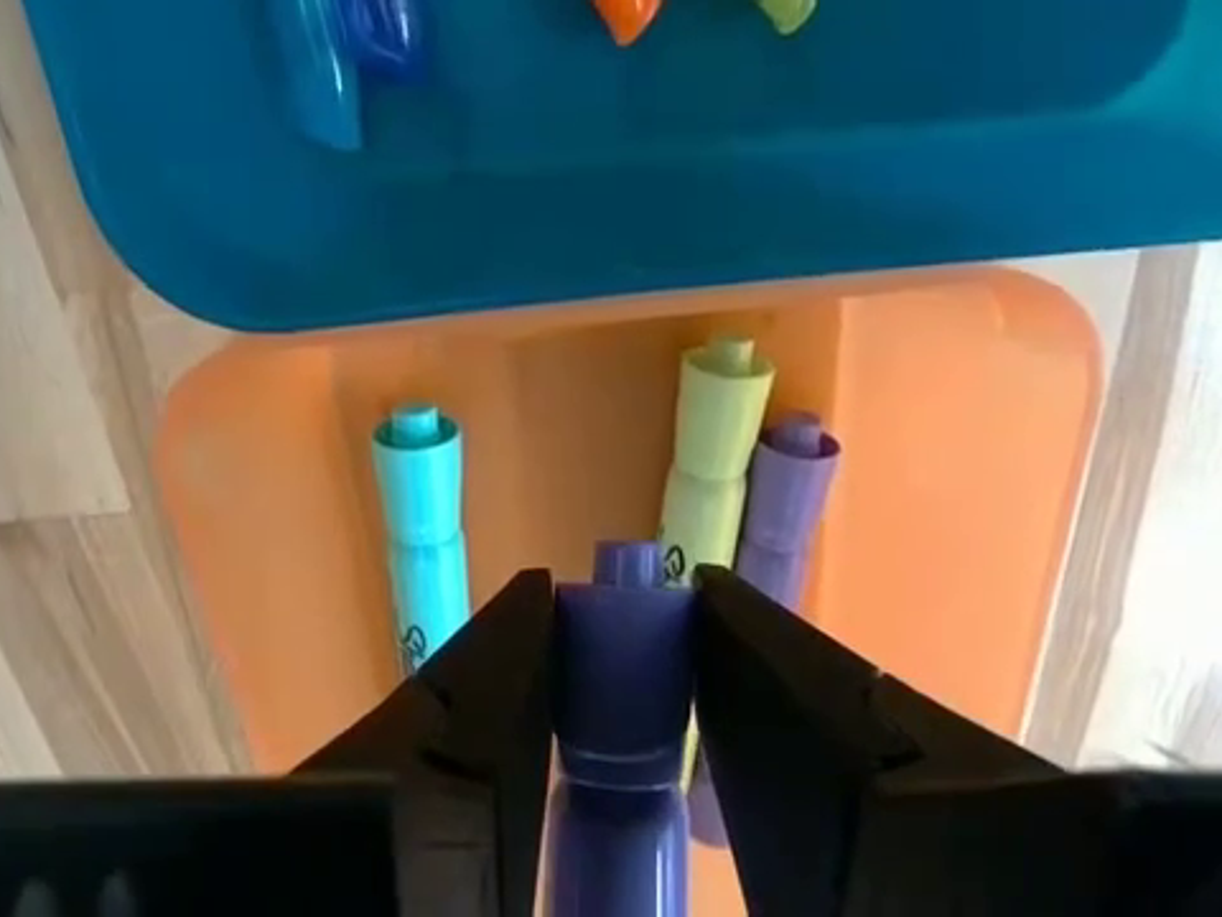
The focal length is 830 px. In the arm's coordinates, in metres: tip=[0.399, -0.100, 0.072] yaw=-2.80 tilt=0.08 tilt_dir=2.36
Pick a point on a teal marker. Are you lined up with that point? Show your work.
Teal marker: pixel (418, 536)
Spot straight below the gripper: (633, 596)
Error right in the image ≈ -0.037 m
Error up in the image ≈ -0.029 m (measured in the arm's xy plane; from this camera angle, the point appears above the landing spot)
Image right, in the arm's axes = (cos(yaw), sin(yaw)) = (cos(-2.80), sin(-2.80)) = (-0.942, -0.335)
Image up, in the arm's axes = (-sin(yaw), cos(yaw)) = (0.335, -0.942)
Move = error right · image right + error up · image up = -0.037 · (-0.942, -0.335) + (-0.029) · (0.335, -0.942) = (0.025, 0.040) m
New position = tip + move = (0.399, -0.100) + (0.025, 0.040) = (0.424, -0.060) m
Distance to move = √(0.025² + 0.040²) = 0.047 m
Lined up (within 0.02 m)? 0.047 ≥ 0.02, so no
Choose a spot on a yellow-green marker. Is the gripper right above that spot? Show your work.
Yellow-green marker: pixel (714, 472)
Spot straight below the gripper: (633, 596)
Error right in the image ≈ 0.025 m
Error up in the image ≈ -0.013 m (measured in the arm's xy plane; from this camera angle, the point appears above the landing spot)
Image right, in the arm's axes = (cos(yaw), sin(yaw)) = (cos(-2.80), sin(-2.80)) = (-0.942, -0.335)
Image up, in the arm's axes = (-sin(yaw), cos(yaw)) = (0.335, -0.942)
Move = error right · image right + error up · image up = 0.025 · (-0.942, -0.335) + (-0.013) · (0.335, -0.942) = (-0.028, 0.004) m
New position = tip + move = (0.399, -0.100) + (-0.028, 0.004) = (0.371, -0.096) m
Distance to move = √((-0.028)² + 0.004²) = 0.028 m
Lined up (within 0.02 m)? 0.028 ≥ 0.02, so no
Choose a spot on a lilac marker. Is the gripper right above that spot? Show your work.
Lilac marker: pixel (790, 523)
Spot straight below the gripper: (633, 596)
Error right in the image ≈ 0.042 m
Error up in the image ≈ -0.025 m (measured in the arm's xy plane; from this camera angle, the point appears above the landing spot)
Image right, in the arm's axes = (cos(yaw), sin(yaw)) = (cos(-2.80), sin(-2.80)) = (-0.942, -0.335)
Image up, in the arm's axes = (-sin(yaw), cos(yaw)) = (0.335, -0.942)
Move = error right · image right + error up · image up = 0.042 · (-0.942, -0.335) + (-0.025) · (0.335, -0.942) = (-0.048, 0.009) m
New position = tip + move = (0.399, -0.100) + (-0.048, 0.009) = (0.351, -0.091) m
Distance to move = √((-0.048)² + 0.009²) = 0.049 m
Lined up (within 0.02 m)? 0.049 ≥ 0.02, so no
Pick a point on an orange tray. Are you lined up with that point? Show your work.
Orange tray: pixel (917, 459)
Spot straight below the gripper: (633, 596)
Error right in the image ≈ 0.077 m
Error up in the image ≈ -0.019 m (measured in the arm's xy plane; from this camera angle, the point appears above the landing spot)
Image right, in the arm's axes = (cos(yaw), sin(yaw)) = (cos(-2.80), sin(-2.80)) = (-0.942, -0.335)
Image up, in the arm's axes = (-sin(yaw), cos(yaw)) = (0.335, -0.942)
Move = error right · image right + error up · image up = 0.077 · (-0.942, -0.335) + (-0.019) · (0.335, -0.942) = (-0.079, -0.008) m
New position = tip + move = (0.399, -0.100) + (-0.079, -0.008) = (0.320, -0.108) m
Distance to move = √((-0.079)² + (-0.008)²) = 0.079 m
Lined up (within 0.02 m)? 0.079 ≥ 0.02, so no
